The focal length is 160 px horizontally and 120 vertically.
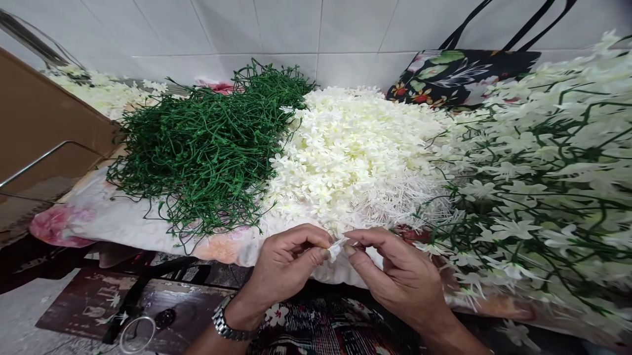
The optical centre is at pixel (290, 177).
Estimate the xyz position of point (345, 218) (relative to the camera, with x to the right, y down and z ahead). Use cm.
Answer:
(8.6, 8.5, 24.7)

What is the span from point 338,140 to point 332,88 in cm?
30.9

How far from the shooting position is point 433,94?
1.188 ft

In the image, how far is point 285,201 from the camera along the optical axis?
257mm

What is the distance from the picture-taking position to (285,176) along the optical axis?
0.252m

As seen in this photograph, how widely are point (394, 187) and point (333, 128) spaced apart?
0.506ft

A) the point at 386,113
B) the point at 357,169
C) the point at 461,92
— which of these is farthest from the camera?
the point at 461,92

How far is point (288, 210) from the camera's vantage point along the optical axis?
24.8 cm

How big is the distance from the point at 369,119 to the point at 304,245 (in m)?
0.282

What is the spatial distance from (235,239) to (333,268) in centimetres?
15.0

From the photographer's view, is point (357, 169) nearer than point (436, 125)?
Yes

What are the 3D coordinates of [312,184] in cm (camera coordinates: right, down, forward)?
(3.4, 1.3, 25.6)

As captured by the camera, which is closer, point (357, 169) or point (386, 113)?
point (357, 169)

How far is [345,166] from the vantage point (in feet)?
0.809

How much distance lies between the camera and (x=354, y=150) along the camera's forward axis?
257 millimetres

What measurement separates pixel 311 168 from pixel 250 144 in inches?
4.64

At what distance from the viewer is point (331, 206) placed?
0.257 m

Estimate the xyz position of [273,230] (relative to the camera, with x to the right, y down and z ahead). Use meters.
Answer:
(-0.028, 0.107, 0.240)

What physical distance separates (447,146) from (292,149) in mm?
271

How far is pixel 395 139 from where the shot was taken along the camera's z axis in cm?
28.6

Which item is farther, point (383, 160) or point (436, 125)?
point (436, 125)

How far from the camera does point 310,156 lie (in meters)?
0.260

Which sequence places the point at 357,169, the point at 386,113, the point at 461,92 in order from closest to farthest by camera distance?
the point at 357,169 < the point at 386,113 < the point at 461,92
